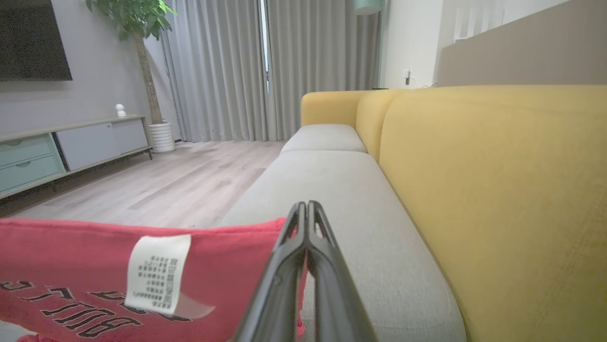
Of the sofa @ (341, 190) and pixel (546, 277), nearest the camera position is pixel (546, 277).
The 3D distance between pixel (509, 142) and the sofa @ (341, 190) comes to 0.46 metres.
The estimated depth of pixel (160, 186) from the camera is 1.86 metres.
